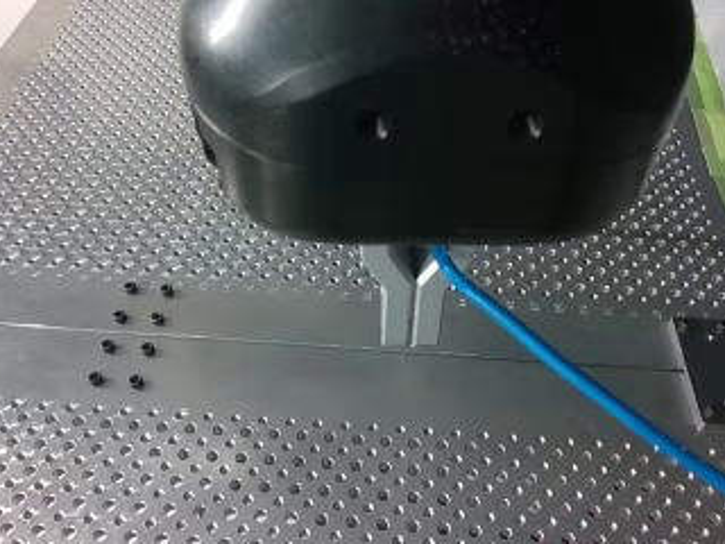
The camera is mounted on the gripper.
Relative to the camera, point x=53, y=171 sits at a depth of 67.5 cm.
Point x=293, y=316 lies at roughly 56.0 cm from the camera.
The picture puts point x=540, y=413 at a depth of 50.4 cm.
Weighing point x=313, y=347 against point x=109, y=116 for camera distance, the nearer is point x=313, y=347.
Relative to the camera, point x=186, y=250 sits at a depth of 60.7 cm.
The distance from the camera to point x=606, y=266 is 60.6 cm.
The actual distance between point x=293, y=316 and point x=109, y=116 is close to 33.9 cm.
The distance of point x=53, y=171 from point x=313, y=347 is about 33.5 cm.
